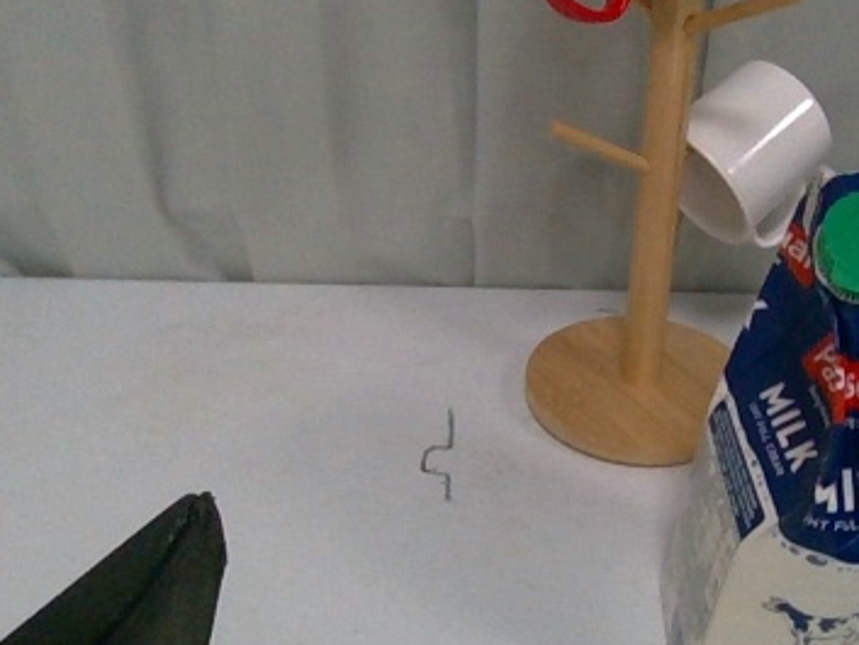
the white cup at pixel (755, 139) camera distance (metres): 0.465
